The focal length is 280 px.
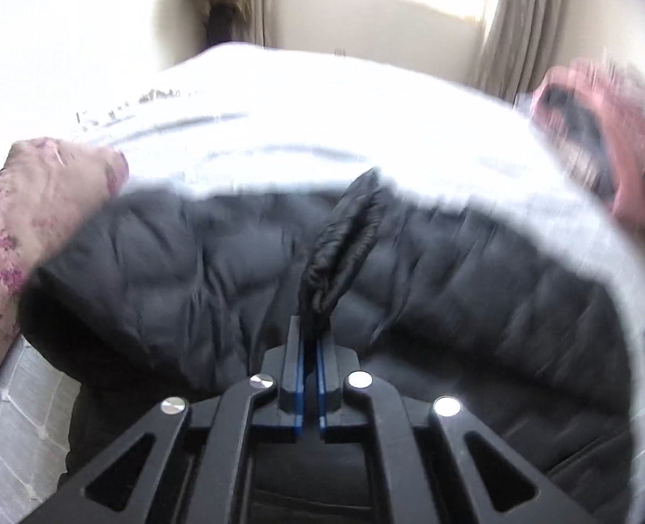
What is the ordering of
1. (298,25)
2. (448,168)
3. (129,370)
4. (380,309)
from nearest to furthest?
(129,370) → (380,309) → (448,168) → (298,25)

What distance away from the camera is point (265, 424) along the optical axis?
65mm

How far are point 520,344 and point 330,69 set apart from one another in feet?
3.298

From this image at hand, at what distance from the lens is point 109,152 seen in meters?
0.265

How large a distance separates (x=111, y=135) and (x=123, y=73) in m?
1.073

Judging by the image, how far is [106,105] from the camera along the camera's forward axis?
0.527 metres

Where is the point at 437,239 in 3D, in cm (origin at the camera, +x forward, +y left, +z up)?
(27.1, -11.7, 2.3)

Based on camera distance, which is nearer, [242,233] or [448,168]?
[242,233]

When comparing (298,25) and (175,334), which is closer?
(175,334)

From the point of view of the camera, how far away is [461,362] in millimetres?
184

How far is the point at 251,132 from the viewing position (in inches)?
16.89

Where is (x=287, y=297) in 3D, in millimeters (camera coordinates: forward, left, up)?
(202, 25, -26)

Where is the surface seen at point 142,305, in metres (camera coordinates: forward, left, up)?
(0.166, 0.124, -0.031)

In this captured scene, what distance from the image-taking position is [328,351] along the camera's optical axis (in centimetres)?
9.2

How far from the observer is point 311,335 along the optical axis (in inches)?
4.01

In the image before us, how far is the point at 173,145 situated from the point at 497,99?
7.525 ft

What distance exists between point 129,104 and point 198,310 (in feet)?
2.299

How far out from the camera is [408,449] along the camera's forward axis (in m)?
0.052

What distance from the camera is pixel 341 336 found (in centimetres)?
19.0

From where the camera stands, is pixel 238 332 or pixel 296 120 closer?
pixel 238 332

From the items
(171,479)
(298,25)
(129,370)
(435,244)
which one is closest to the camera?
(171,479)

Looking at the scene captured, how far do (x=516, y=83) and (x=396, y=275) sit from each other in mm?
2366

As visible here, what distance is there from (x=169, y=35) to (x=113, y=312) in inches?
74.47
